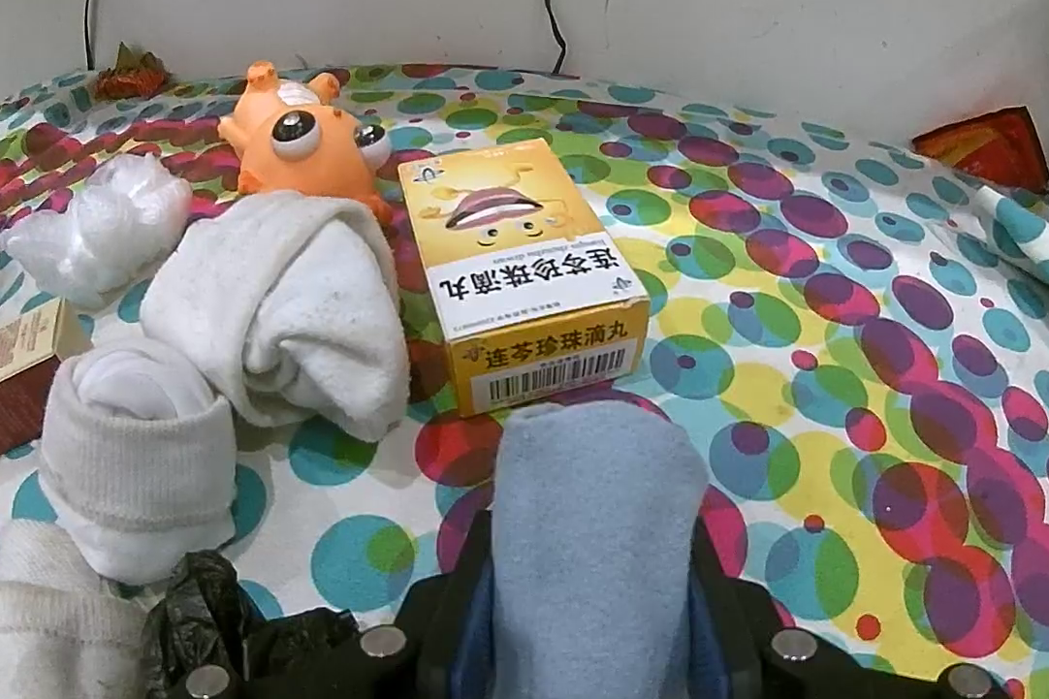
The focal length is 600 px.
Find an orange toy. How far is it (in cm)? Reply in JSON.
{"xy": [305, 148], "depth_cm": 16.7}
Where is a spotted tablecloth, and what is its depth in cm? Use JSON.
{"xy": [888, 380], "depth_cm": 17.2}
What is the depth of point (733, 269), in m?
0.20
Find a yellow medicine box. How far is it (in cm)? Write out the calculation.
Location: (524, 282)
Endpoints: (429, 293), (615, 245)
Size in pixels = √((615 - 429)² + (293 - 245)²) = 192 px
Actual size ≈ 5.0 cm
Depth = focal length × actual size / size in pixels = 600 × 5.0 / 192 = 15.6 cm
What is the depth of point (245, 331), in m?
0.12
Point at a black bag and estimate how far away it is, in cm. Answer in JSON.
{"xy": [208, 614], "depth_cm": 8.4}
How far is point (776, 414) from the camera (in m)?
0.16
